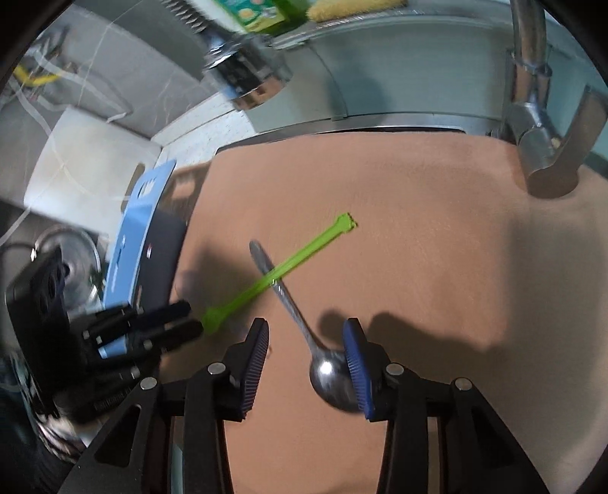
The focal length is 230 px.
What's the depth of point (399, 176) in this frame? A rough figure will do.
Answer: 15 centimetres.
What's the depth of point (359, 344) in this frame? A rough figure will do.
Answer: 9 centimetres.
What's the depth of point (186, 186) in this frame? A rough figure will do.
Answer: 35 centimetres.
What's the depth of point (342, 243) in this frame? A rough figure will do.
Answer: 16 centimetres.
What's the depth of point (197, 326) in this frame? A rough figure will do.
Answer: 17 centimetres.
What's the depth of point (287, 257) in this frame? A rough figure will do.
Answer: 18 centimetres.
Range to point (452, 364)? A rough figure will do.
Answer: 11 centimetres.
